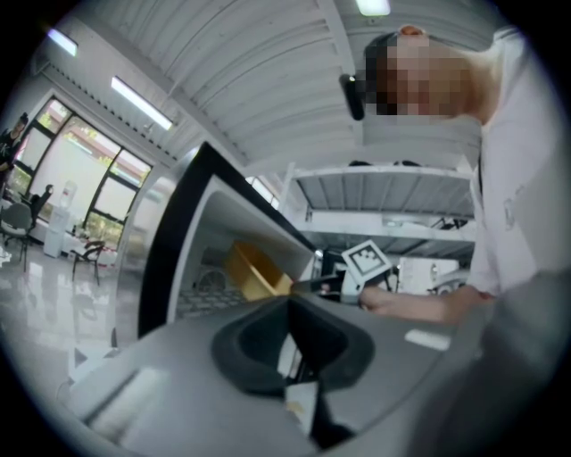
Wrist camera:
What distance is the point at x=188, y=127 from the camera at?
5 ft
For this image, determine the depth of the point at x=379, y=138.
4 ft
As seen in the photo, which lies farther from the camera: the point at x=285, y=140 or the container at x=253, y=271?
The point at x=285, y=140
